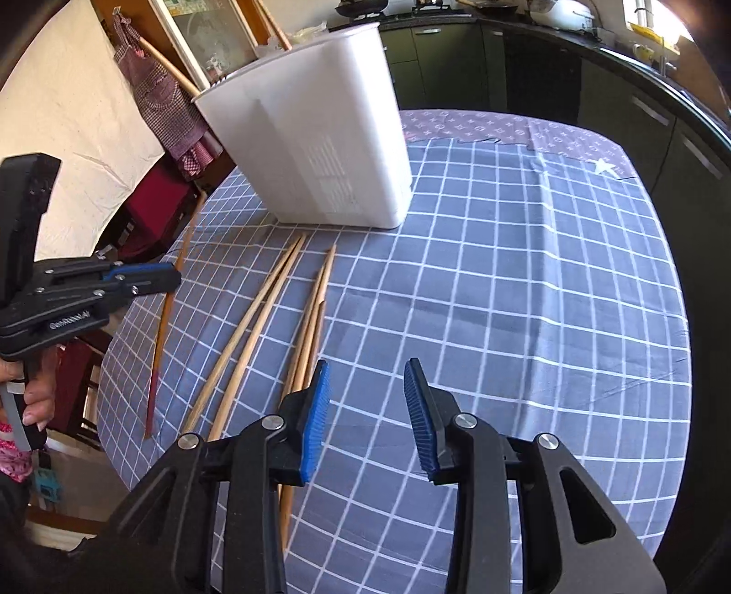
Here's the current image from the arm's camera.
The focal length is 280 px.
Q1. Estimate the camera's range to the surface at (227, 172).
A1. around 118.5 centimeters

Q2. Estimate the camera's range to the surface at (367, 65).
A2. around 11.6 centimeters

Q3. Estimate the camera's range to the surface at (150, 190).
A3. around 93.7 centimeters

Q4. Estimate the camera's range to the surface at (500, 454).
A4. around 6.1 centimeters

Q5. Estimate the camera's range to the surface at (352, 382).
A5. around 17.3 centimeters

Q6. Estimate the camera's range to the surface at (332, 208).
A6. around 22.6 centimeters

